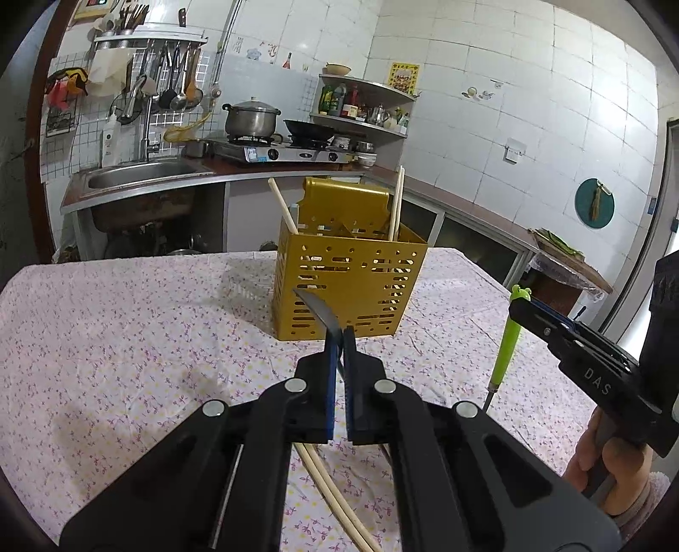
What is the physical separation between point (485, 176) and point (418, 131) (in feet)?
1.99

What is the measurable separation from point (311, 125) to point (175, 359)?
54.04 inches

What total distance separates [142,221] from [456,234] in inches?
57.49

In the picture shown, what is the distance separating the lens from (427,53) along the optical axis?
4.724 feet

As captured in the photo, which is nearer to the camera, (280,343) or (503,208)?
(280,343)

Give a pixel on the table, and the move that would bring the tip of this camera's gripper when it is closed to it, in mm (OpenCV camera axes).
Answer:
[127, 340], offset (-229, 41, 79)

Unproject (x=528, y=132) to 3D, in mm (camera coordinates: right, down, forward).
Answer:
(1288, -937, 1250)

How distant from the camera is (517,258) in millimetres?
1100

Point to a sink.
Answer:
[140, 176]

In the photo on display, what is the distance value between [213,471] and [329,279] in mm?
221

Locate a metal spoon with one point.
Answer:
(318, 310)

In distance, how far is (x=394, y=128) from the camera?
5.558 feet

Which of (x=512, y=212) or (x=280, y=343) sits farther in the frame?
(x=512, y=212)

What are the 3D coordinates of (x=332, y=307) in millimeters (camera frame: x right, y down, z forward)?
(-8, 39, 278)

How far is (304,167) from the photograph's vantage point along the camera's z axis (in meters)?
1.18

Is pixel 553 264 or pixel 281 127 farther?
pixel 281 127

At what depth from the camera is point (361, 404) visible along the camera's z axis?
71 mm

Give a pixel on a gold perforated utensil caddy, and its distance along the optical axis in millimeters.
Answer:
(346, 285), 267 millimeters

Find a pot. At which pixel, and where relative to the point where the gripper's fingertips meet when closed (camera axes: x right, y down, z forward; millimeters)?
(251,121), offset (-390, -694, 851)

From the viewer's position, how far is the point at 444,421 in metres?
0.06

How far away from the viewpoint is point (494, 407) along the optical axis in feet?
0.78

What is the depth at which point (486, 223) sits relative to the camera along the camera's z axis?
1.16m
